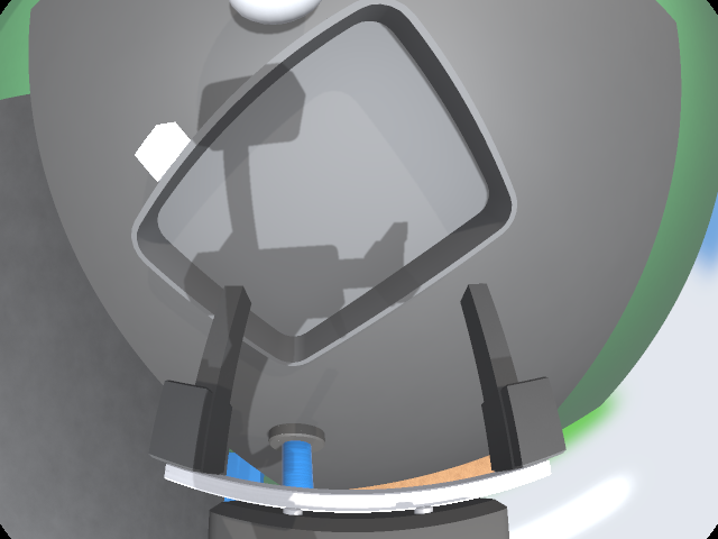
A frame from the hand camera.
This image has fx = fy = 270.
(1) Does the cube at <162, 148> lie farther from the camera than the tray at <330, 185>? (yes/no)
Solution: no
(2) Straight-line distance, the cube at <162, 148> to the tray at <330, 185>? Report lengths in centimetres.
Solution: 11.5 cm
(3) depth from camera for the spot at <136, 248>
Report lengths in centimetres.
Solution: 14.7 cm
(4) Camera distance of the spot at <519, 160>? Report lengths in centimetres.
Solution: 18.5 cm
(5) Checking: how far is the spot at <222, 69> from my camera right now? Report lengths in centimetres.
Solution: 12.7 cm
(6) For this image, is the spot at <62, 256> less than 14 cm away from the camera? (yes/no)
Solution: no
